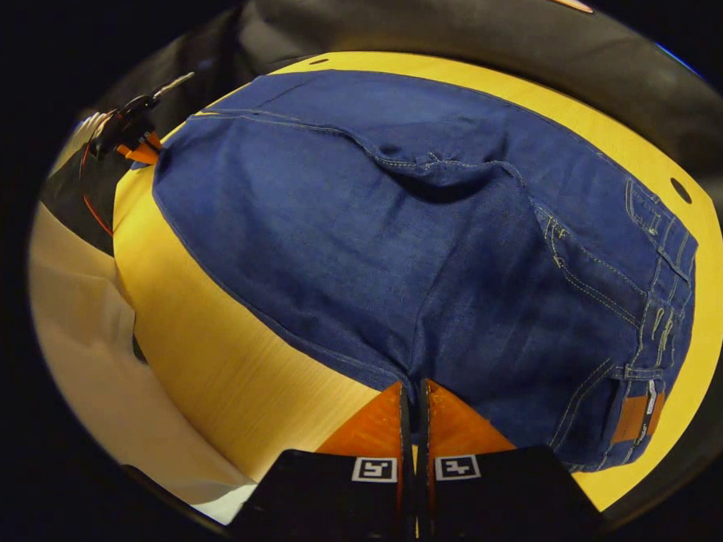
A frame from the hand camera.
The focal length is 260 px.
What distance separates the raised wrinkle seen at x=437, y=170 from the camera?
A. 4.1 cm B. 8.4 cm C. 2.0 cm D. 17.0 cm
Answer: D.
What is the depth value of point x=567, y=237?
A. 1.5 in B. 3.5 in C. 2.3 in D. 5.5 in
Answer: D.
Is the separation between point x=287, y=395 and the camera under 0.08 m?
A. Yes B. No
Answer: B.
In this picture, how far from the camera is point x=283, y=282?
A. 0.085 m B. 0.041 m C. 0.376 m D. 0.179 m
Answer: D.
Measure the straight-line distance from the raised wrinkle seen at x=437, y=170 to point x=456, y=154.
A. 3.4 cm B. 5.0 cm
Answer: A.
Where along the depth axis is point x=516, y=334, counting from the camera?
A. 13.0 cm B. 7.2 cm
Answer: A.
